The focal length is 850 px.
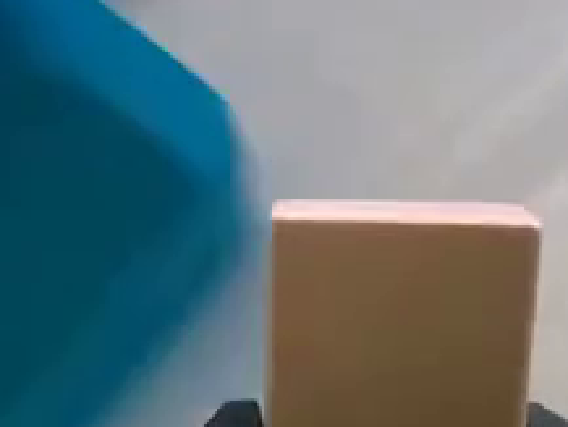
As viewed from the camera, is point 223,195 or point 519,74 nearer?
point 223,195

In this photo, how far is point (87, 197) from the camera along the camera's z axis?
0.957ft

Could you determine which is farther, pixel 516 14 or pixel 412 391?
pixel 516 14

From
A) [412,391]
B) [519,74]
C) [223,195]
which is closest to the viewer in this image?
[412,391]

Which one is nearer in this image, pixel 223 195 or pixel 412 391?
pixel 412 391

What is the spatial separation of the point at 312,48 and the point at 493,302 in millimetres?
217

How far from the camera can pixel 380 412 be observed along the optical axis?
92 mm

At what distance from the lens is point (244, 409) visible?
0.330ft

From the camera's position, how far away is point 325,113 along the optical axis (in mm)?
289

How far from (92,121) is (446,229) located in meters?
0.23

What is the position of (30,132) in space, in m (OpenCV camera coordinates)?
(-0.090, -0.028, 0.303)

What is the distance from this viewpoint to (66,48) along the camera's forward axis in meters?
0.29

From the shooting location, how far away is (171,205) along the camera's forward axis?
0.935ft

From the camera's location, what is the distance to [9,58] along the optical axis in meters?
0.30

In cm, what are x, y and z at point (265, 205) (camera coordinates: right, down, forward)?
(-0.6, -0.2, 28.1)

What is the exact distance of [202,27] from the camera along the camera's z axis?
0.31 metres

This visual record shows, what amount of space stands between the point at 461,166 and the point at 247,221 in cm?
7.1

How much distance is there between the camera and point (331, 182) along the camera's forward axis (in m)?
0.28

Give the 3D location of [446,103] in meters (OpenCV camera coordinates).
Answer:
(0.053, -0.035, 0.282)

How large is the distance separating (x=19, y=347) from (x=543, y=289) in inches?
6.69

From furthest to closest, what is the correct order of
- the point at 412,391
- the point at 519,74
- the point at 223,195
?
the point at 519,74 > the point at 223,195 > the point at 412,391

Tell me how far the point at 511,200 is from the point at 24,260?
16.2cm

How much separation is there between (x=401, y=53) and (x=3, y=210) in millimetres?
146
